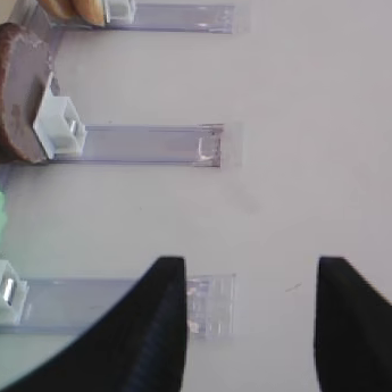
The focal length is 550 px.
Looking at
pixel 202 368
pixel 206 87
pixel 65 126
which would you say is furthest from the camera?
pixel 206 87

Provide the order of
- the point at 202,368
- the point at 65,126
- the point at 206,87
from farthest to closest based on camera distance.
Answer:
the point at 206,87 > the point at 65,126 > the point at 202,368

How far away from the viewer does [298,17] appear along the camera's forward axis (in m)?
0.452

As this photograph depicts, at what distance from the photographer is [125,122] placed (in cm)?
39.4

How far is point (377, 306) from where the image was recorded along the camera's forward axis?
0.093 m

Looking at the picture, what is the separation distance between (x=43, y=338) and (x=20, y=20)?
0.251m

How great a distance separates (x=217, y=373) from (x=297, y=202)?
0.115 meters

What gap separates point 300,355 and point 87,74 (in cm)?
25.7

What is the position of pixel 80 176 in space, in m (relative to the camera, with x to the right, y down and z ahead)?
(-0.074, -0.013, 0.367)

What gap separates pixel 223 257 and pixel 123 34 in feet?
0.708

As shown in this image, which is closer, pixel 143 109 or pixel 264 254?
pixel 264 254

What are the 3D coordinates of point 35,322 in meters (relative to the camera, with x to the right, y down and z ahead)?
(-0.084, 0.067, 0.309)

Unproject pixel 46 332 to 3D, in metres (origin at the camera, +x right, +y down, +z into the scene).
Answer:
(-0.078, 0.072, 0.306)

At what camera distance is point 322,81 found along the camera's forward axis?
0.407 metres

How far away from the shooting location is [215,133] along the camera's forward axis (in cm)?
38.1

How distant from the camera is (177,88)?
411 millimetres

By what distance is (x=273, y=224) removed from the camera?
1.104ft

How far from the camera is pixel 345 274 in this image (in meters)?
0.107

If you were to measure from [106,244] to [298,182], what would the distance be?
125 mm

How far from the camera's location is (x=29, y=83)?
0.332 metres

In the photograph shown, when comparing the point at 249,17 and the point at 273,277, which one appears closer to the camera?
the point at 273,277

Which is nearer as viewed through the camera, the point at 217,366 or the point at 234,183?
the point at 217,366

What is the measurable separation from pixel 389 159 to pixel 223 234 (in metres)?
0.125
